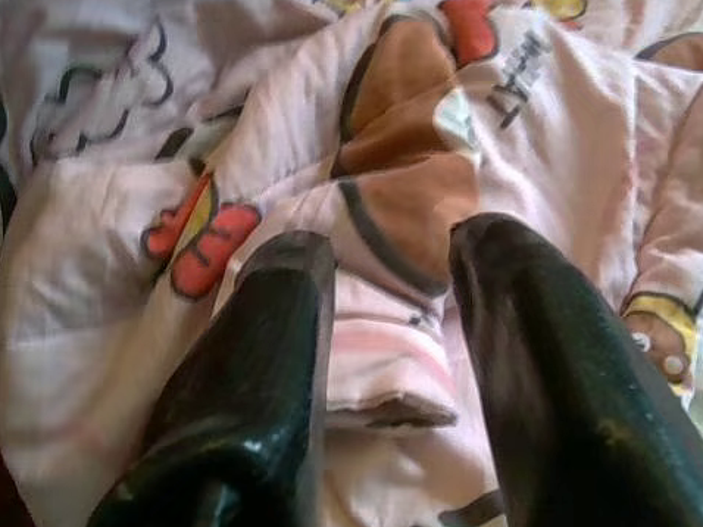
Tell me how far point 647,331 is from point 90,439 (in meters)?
0.307

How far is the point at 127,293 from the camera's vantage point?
0.322m

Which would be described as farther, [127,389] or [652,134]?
[652,134]

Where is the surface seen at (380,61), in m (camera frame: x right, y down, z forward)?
(0.017, -0.124, 0.356)

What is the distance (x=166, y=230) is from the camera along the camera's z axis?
323 millimetres

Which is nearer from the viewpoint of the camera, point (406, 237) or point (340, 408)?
point (340, 408)

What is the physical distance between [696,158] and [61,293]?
1.252ft

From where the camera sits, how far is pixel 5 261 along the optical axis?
351 mm

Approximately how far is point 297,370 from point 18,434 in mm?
308

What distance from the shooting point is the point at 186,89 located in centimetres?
39.1

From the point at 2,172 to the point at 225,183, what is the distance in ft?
0.563

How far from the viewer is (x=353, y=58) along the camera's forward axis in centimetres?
36.6

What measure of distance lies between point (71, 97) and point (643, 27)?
1.604 ft

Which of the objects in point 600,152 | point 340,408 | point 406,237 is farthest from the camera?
point 600,152

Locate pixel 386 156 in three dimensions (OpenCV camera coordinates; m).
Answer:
(0.019, -0.059, 0.326)

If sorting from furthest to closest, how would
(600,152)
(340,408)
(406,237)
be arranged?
(600,152), (406,237), (340,408)

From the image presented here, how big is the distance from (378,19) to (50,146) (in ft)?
0.728

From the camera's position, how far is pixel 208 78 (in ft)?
1.305

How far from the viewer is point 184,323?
30.3cm

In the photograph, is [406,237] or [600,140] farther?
[600,140]

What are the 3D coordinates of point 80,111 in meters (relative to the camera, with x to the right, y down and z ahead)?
(-0.170, -0.096, 0.376)

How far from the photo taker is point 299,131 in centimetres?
34.1

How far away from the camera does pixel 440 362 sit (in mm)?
279
